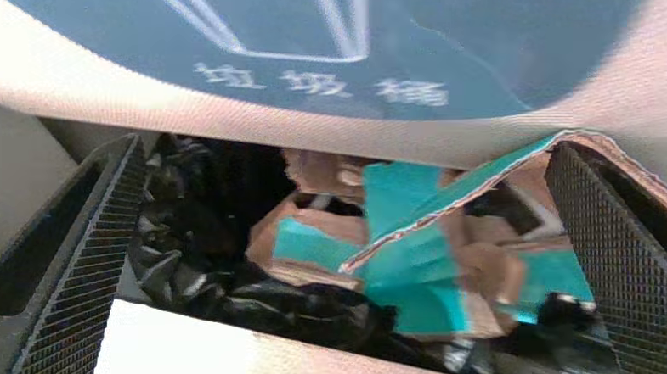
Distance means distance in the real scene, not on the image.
| point (3, 305) / point (42, 254) distance | 1.0 centimeters |
| estimated depth of point (647, 270) | 9.0 centimeters |
| range to point (227, 348) | 17.2 centimeters |
| direct distance point (630, 212)–point (288, 170) | 22.1 centimeters |
| depth to point (42, 254) | 8.8 centimeters |
| deeper object, point (3, 305) vs point (288, 170) | point (288, 170) |
